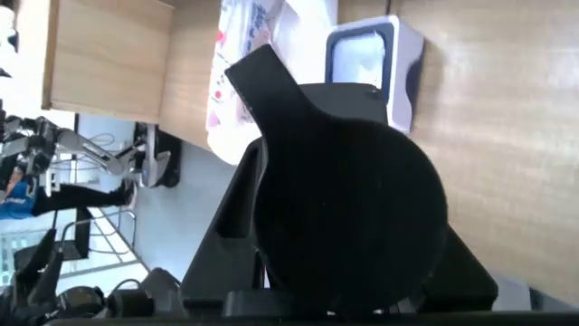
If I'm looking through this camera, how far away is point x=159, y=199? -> 2500 millimeters
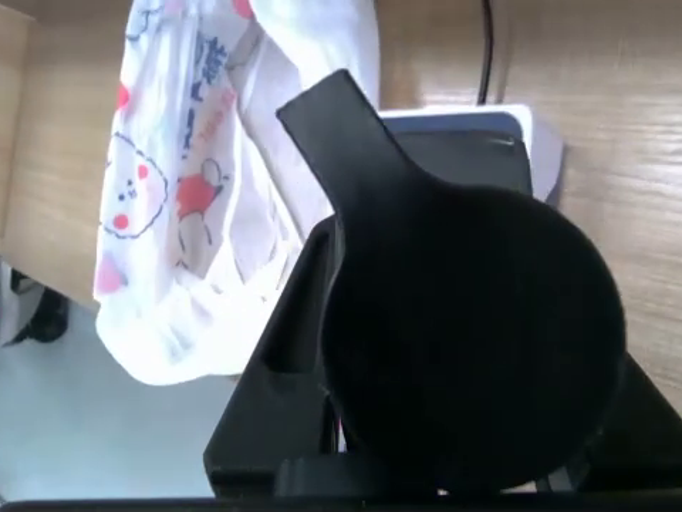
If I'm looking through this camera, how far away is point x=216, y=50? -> 385 millimeters
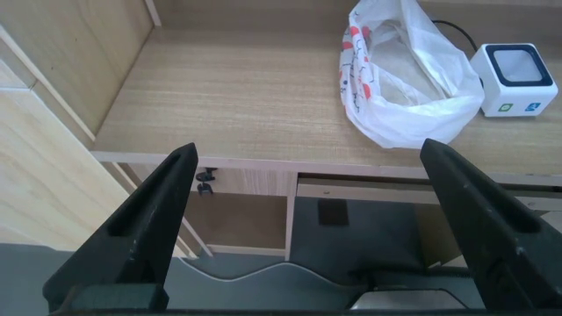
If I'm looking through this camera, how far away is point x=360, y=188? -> 495 millimeters
